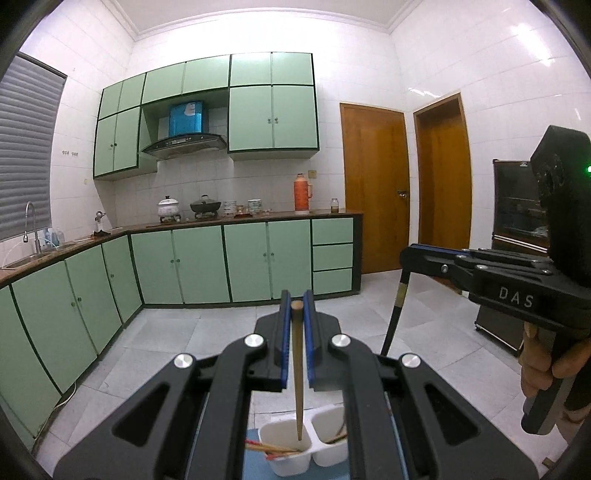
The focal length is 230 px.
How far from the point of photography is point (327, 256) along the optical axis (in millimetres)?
1995

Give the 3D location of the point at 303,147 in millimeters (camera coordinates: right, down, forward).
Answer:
(55, -838, 1875)

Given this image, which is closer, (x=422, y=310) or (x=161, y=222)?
(x=422, y=310)

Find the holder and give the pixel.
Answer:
(290,466)

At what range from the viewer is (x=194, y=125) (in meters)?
1.834

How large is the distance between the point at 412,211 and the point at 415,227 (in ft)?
0.714

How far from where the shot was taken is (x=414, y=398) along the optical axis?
0.157 feet

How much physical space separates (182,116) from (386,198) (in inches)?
97.33

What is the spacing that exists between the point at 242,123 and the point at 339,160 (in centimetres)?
115.9

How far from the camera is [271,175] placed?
2337 mm

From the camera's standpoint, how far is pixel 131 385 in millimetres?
872

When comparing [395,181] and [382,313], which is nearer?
[382,313]

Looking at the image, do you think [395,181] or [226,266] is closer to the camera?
[226,266]

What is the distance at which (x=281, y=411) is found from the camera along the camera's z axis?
87.5cm

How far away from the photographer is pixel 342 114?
2.301 meters

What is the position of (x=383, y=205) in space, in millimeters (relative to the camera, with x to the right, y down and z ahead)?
(1044, -452, 2586)

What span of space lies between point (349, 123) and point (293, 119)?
883 millimetres

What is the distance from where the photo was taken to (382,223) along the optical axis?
2.630 meters
